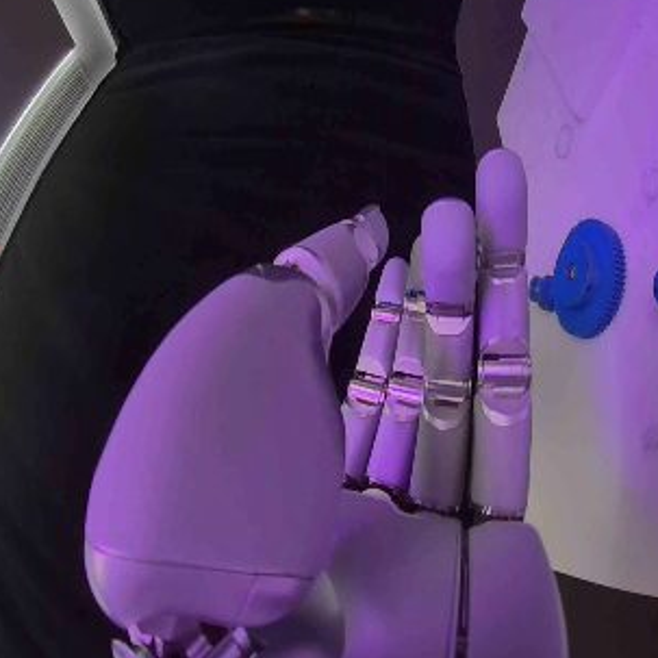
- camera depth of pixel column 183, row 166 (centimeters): 76.5
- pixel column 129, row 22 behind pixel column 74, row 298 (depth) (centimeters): 35.2
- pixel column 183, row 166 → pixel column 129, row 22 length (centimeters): 114.9
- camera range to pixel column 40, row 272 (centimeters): 69.2
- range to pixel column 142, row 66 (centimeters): 99.1
